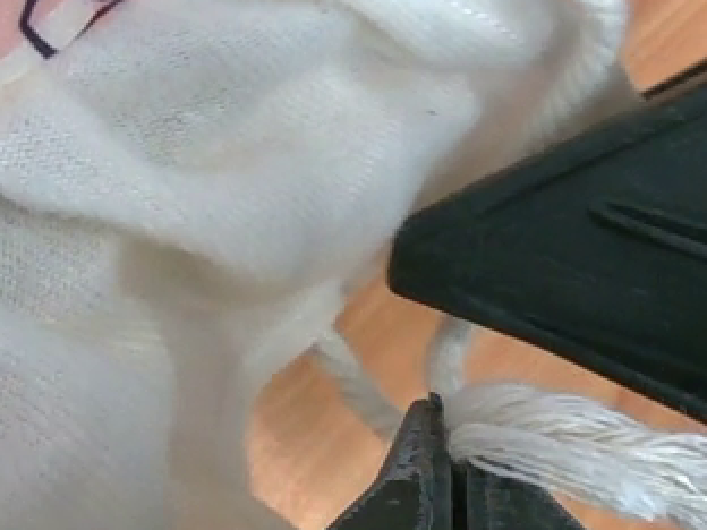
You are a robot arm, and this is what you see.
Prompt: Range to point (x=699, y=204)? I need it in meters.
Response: 0.142 meters

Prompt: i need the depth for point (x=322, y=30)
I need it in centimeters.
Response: 11.6 centimeters

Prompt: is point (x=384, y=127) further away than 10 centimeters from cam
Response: Yes

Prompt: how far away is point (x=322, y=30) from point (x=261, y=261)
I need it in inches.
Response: 1.1 inches

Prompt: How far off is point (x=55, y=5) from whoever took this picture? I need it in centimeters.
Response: 9.8 centimeters

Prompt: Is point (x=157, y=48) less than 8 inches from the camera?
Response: Yes

